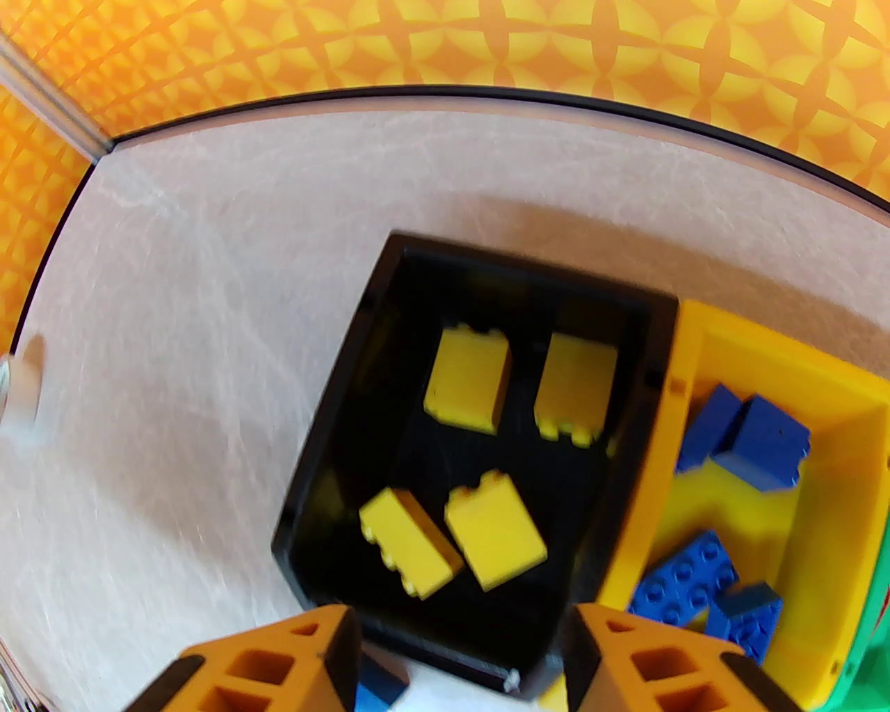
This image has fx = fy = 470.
**Question:** Should you shift left or right to be lined up with the black bin at (372, 439)?
**Answer:** left

**Question:** Please find the distance between the yellow bin at (811, 539) and the gripper's fingertips. [cm] A rough figure will do.
**Answer:** 19 cm

**Question:** At what distance from the camera does the black bin at (372, 439) appear, in cm? A rough figure will do.
**Answer:** 21 cm

